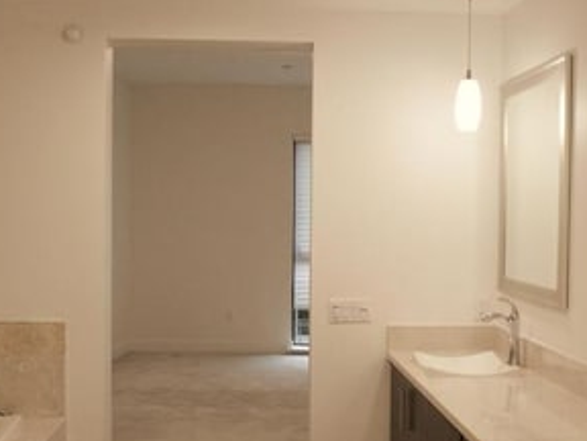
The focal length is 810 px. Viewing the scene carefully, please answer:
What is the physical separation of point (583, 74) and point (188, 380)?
514cm

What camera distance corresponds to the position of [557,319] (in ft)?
10.5

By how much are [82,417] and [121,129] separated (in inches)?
190

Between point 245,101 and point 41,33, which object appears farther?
point 245,101

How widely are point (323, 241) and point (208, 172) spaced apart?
16.0 feet

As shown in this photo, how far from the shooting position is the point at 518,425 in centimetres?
247

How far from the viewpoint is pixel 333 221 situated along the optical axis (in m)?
3.89

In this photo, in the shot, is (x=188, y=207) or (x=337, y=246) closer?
(x=337, y=246)

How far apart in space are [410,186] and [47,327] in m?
1.85

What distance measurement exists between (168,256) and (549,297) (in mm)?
5898

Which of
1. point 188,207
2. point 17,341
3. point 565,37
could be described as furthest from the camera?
point 188,207

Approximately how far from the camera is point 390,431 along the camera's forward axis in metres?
3.88

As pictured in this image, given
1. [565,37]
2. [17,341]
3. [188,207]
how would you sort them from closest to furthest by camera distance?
[565,37]
[17,341]
[188,207]

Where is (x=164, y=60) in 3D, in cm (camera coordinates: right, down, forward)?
(-115, -142, 734)

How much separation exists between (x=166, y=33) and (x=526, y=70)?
1.68 meters

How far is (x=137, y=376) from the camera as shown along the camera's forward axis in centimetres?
743

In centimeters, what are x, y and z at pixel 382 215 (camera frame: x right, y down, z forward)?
(43, -2, 391)

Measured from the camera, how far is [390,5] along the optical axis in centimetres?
379

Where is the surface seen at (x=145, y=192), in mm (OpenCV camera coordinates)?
(-1551, -284, 8632)

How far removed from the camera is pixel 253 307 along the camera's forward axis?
8.65 m

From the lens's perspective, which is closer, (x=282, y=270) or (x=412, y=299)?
(x=412, y=299)

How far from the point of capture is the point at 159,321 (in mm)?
8646

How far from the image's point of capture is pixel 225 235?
8.63 meters
